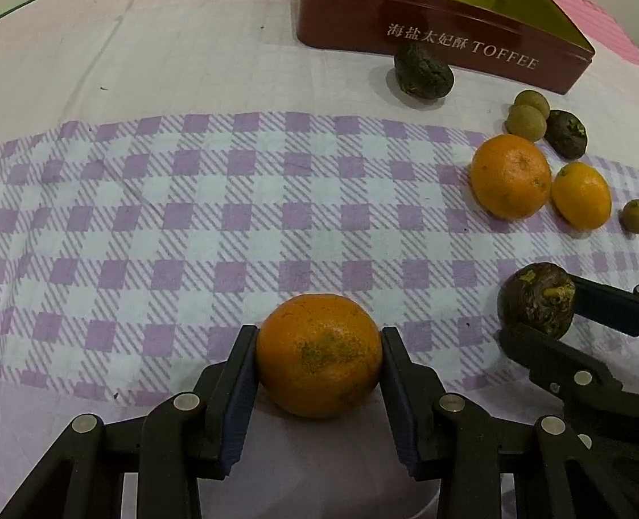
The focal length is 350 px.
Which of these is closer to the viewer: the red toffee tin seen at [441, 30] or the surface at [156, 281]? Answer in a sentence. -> Of the red toffee tin seen at [441, 30] and the surface at [156, 281], the one in front from the camera's view is the surface at [156, 281].
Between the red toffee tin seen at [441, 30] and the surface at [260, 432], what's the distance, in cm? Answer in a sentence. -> The actual distance between the red toffee tin seen at [441, 30] and the surface at [260, 432] is close to 23.5 cm.
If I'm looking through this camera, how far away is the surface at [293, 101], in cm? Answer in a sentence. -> Seen from the camera, the surface at [293, 101] lies at a depth of 17.0 cm.
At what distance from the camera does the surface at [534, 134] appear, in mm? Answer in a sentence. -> The surface at [534, 134] has a depth from the camera of 171 mm.
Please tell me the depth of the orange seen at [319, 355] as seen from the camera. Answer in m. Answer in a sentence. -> The orange seen at [319, 355] is at a depth of 0.097 m.
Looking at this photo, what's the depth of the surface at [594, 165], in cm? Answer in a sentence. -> The distance from the camera to the surface at [594, 165] is 19.2 cm.
